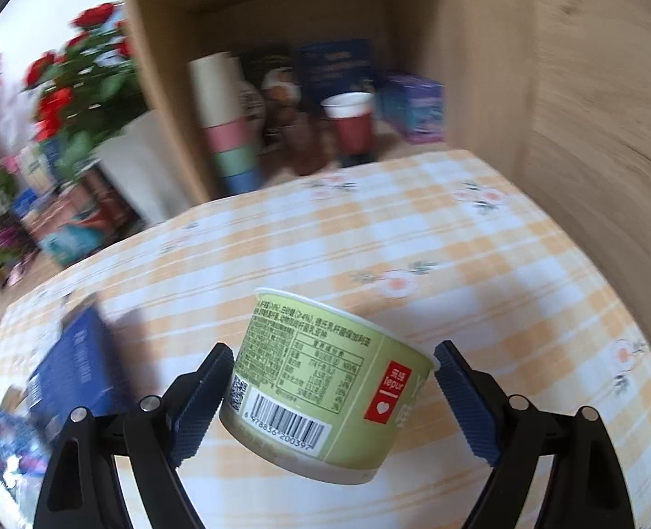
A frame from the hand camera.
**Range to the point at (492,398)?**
2.7 inches

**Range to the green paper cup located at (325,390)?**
3.0 inches

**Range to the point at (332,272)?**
9.7 inches

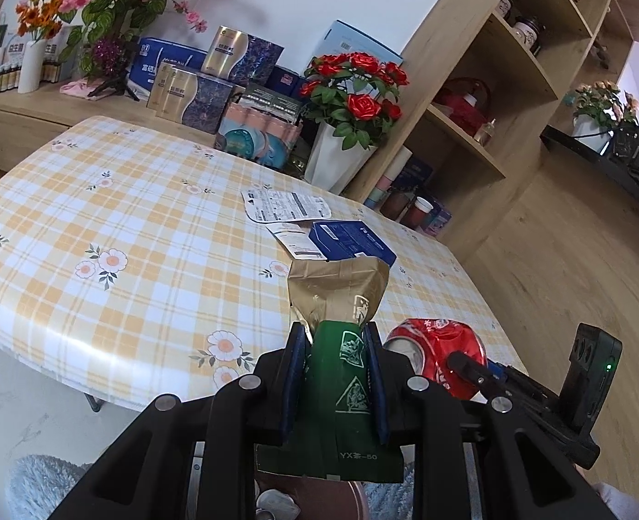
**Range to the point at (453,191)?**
39.8 inches

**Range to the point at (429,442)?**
2.1 inches

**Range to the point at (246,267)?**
15.3 inches

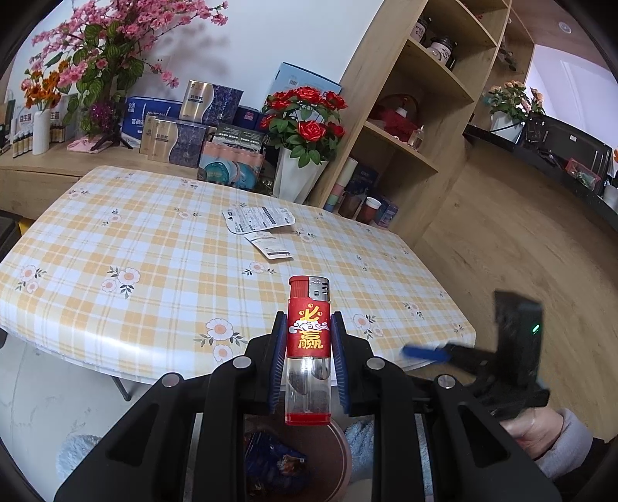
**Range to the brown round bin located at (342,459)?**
13.3 inches

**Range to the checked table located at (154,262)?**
13.5 inches

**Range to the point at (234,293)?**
14.8 inches

